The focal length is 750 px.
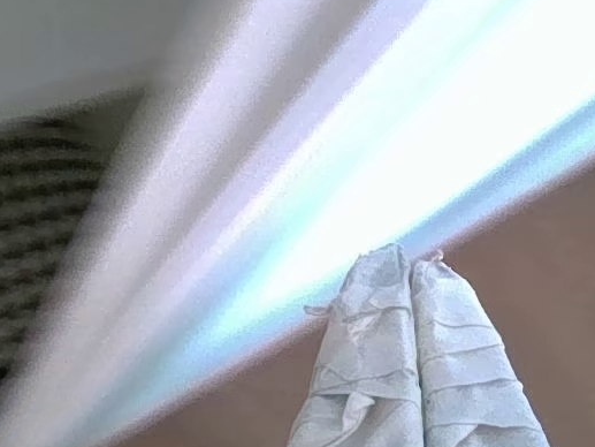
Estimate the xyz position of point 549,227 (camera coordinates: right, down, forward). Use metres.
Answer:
(0.426, 0.008, 1.249)

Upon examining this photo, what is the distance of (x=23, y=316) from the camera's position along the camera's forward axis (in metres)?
0.615

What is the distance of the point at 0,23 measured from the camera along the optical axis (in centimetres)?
32.8

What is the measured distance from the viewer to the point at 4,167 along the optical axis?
0.651 metres

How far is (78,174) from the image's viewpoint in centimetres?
69.8

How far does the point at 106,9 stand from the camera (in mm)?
359

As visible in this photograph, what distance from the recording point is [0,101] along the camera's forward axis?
1.025 ft

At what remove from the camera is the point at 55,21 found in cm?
34.2

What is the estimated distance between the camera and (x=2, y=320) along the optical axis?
60.4 centimetres

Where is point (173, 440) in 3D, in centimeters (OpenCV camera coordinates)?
(-13.6, 23.8, 80.3)

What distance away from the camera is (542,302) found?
46.36 inches
